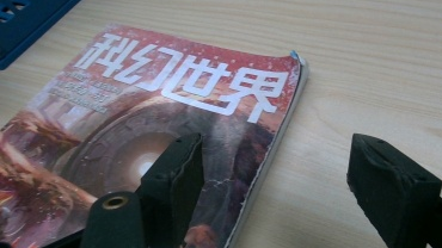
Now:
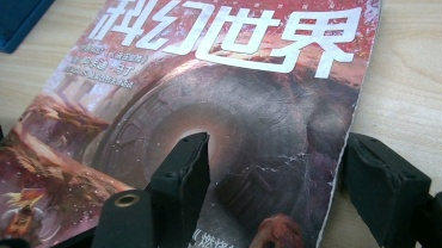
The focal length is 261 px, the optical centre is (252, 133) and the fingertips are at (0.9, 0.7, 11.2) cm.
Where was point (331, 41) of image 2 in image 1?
[264, 94]
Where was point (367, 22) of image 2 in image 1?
[289, 84]
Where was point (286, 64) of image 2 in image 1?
[228, 109]
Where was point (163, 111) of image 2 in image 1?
[127, 135]
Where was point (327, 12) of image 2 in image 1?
[266, 71]
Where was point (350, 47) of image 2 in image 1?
[275, 101]
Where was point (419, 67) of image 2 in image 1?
[328, 120]
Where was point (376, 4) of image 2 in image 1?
[297, 72]
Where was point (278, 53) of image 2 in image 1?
[225, 98]
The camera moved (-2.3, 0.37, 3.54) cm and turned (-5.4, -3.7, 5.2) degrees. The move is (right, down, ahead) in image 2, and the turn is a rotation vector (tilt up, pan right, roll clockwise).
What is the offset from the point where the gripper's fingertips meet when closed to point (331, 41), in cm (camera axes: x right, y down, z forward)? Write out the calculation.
Match in image 1: (264, 94)
Lens distortion: small
Corrected for the turn = (264, 94) rotated by (5.4, 3.7, -5.2) degrees = (277, 66)
Shift in x = 277 - 331 = -54 px
Pixels from centre = 277 - 252 = 25 px
Depth = (focal length * move right - pixels from centre * move ahead) / shift = (261 * (-2.3) - 25 * 3.54) / (-54) = (-600.3 - 88.5) / (-54) = -688.8 / (-54) = 12.8 cm
Right of the camera = (x - centre x) * depth / focal length = (331 - 252) * 12.8 / 261 = 3.9 cm
Down from the camera = (y - centre y) * depth / focal length = (41 - 133) * 12.8 / 261 = -4.5 cm
From the fingertips = (right, down, depth) - fingertips = (3.9, -4.5, 12.8) - (0.9, 0.7, 11.2) = (3.0, -5.2, 1.6) cm
Between the fingers? no
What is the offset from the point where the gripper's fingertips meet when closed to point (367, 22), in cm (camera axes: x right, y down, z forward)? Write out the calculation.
Match in image 1: (289, 84)
Lens distortion: small
Corrected for the turn = (289, 84) rotated by (5.4, 3.7, -5.2) degrees = (302, 53)
Shift in x = 302 - 367 = -65 px
Pixels from centre = 302 - 252 = 50 px
Depth = (focal length * move right - pixels from centre * move ahead) / shift = (261 * (-2.3) - 50 * 3.54) / (-65) = (-600.3 - 177) / (-65) = -777.3 / (-65) = 12.0 cm
Right of the camera = (x - centre x) * depth / focal length = (367 - 252) * 12.0 / 261 = 5.3 cm
Down from the camera = (y - centre y) * depth / focal length = (22 - 133) * 12.0 / 261 = -5.1 cm
From the fingertips = (right, down, depth) - fingertips = (5.3, -5.1, 12.0) - (0.9, 0.7, 11.2) = (4.4, -5.8, 0.8) cm
Between the fingers? no
